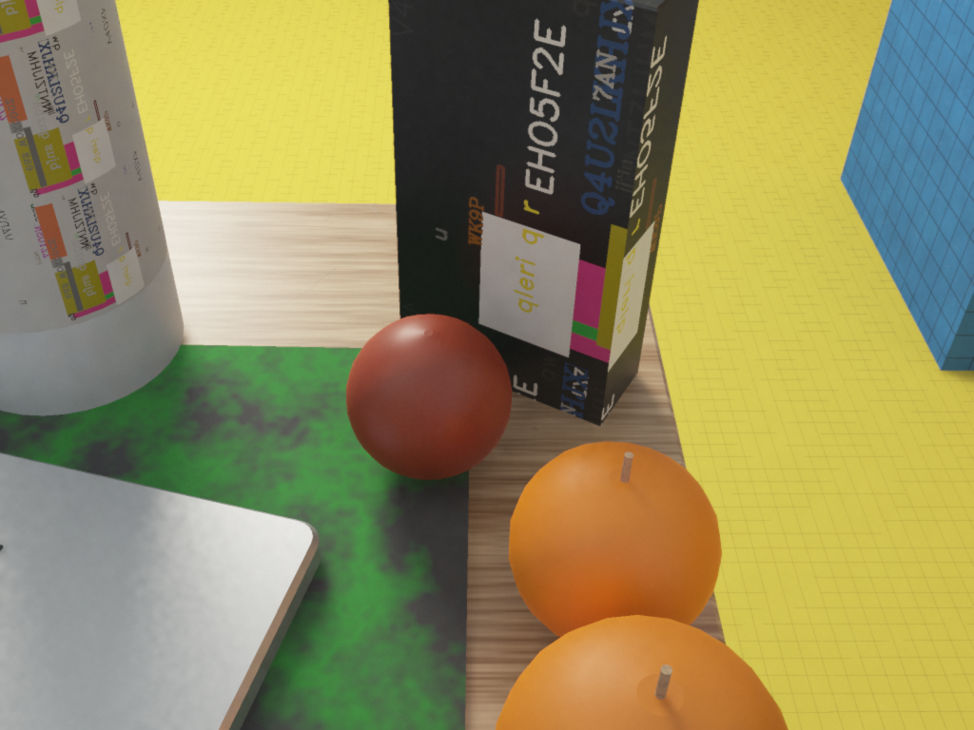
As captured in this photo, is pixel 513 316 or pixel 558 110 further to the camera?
pixel 513 316

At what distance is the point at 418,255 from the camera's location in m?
0.392

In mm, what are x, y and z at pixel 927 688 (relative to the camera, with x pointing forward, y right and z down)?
(1197, 507, 373)

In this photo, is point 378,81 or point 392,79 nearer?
point 392,79

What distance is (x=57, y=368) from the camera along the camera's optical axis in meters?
0.376

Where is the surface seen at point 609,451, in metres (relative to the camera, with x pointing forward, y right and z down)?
(0.308, 0.036, 0.025)

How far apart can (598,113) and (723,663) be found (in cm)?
16.5

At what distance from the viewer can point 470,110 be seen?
0.341 meters

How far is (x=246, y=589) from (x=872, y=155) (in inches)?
70.70

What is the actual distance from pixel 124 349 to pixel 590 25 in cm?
20.8

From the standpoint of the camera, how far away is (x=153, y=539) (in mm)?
332

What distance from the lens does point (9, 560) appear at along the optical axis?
325 millimetres

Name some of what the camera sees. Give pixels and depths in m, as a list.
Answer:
- ball (428,396): 0.332 m

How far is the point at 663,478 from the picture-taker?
0.300 meters

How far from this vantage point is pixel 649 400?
0.409m

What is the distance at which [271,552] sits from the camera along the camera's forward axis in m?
0.330

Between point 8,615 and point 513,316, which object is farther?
point 513,316

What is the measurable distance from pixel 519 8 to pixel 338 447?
167 millimetres
